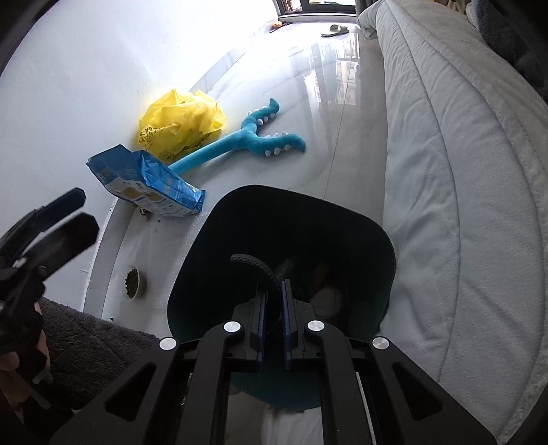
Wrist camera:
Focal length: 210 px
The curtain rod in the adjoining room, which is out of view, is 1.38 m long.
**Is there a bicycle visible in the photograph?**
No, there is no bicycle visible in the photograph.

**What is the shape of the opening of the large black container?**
Rounded, roughly oval

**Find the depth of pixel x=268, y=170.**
23.7 in

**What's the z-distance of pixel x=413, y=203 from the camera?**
6.3 in

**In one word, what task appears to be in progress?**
Tidying

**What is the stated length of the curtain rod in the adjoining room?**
1.38 m

